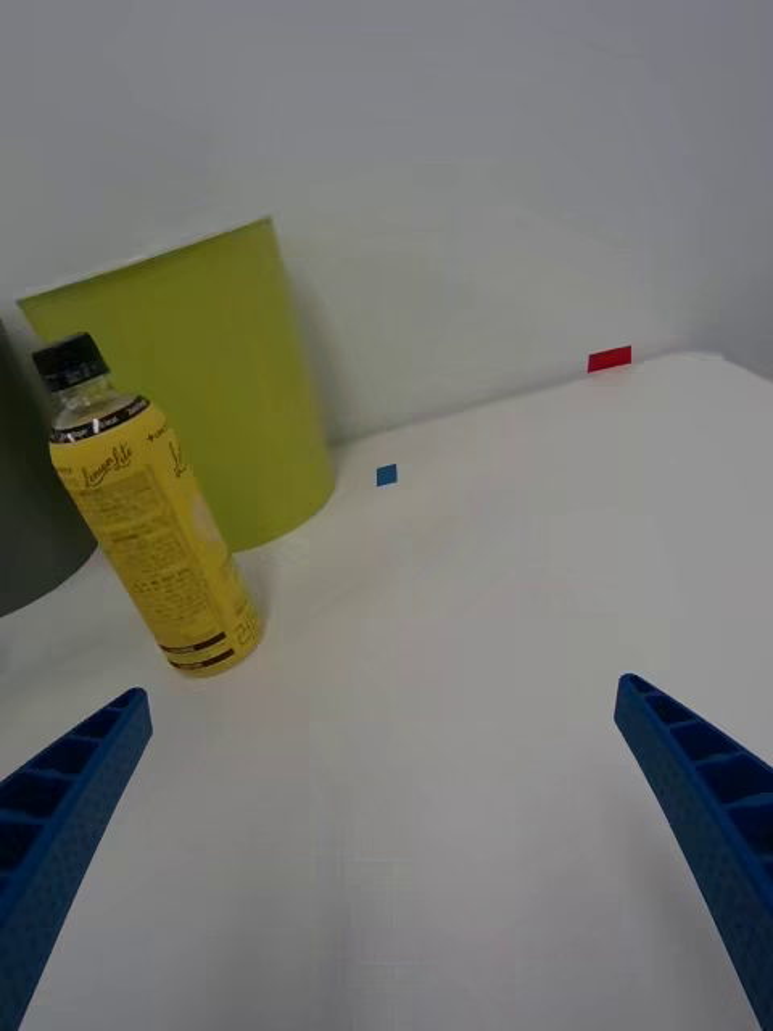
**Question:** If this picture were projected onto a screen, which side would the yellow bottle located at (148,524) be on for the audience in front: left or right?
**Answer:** left

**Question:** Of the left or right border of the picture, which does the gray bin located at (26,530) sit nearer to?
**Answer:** left

